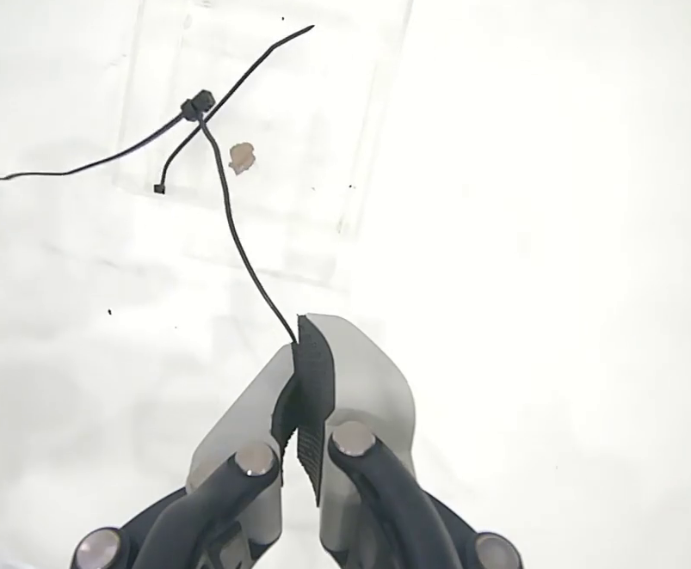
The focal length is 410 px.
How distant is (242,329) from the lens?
204 millimetres

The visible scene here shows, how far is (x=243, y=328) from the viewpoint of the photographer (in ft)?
0.67

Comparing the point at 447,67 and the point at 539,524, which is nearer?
the point at 447,67

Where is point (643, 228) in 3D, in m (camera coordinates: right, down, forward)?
(0.155, -0.028, 0.232)

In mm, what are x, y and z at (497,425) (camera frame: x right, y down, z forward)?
(80, 79, 228)

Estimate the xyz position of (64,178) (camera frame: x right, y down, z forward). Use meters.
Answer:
(-0.135, -0.049, 0.188)

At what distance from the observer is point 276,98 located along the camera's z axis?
20.0cm

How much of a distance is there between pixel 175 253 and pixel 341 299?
0.08 meters

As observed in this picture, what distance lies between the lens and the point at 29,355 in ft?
0.62

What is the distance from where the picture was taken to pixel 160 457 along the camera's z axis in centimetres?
20.2

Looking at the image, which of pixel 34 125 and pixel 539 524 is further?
pixel 539 524

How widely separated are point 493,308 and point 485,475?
0.307 feet

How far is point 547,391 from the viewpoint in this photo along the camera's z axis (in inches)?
9.09

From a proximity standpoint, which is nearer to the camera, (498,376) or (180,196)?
(180,196)

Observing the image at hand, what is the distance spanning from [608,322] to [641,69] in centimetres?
13.2

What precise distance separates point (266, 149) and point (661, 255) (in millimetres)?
215

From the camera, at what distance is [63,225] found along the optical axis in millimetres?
189

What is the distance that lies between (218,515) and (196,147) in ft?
0.56

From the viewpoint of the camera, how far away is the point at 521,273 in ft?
0.74

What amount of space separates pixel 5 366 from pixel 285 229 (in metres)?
0.16

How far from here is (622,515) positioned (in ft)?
0.79
